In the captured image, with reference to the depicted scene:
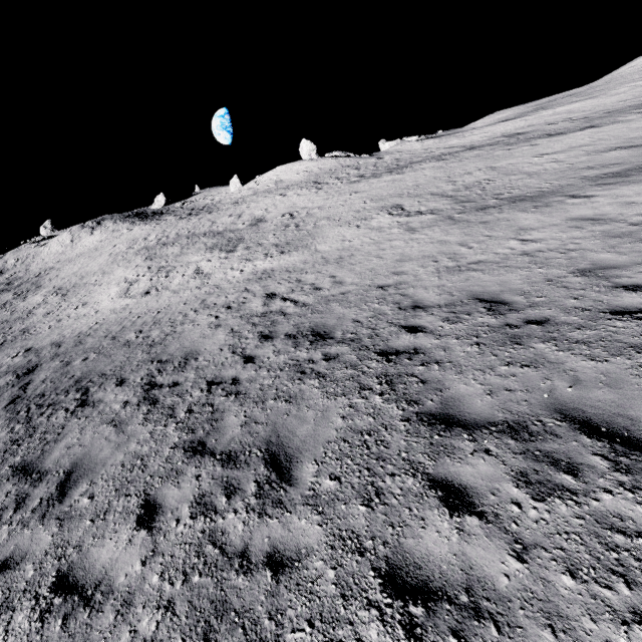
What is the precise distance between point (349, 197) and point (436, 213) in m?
11.0

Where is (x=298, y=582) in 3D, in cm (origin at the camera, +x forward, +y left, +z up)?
(320, 22, -260)

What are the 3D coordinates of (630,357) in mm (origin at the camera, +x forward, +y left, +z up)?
(4590, -4425, -524)

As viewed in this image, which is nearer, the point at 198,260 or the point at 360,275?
the point at 360,275

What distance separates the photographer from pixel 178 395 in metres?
7.54

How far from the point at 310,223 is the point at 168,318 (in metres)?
11.9

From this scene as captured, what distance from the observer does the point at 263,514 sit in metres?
4.01

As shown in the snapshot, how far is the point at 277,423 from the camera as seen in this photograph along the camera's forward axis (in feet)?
18.2

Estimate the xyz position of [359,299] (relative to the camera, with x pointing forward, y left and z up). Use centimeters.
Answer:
(984, -118, 66)

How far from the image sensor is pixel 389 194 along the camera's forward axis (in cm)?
2217

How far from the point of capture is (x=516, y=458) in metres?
3.71

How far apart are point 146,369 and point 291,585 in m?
8.16

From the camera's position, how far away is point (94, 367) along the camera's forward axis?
11.1m

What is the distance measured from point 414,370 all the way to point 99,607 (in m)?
5.23

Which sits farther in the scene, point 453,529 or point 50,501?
point 50,501

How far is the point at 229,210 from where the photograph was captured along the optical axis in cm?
3894

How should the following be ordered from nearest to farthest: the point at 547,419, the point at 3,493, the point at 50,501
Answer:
the point at 547,419
the point at 50,501
the point at 3,493

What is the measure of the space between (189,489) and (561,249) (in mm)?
10394

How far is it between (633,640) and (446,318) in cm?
550

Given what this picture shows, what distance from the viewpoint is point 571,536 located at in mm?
2895

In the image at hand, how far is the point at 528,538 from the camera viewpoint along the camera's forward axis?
2.97 m

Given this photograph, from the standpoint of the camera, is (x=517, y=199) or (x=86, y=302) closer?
(x=517, y=199)

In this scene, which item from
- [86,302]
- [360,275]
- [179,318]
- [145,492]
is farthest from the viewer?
[86,302]
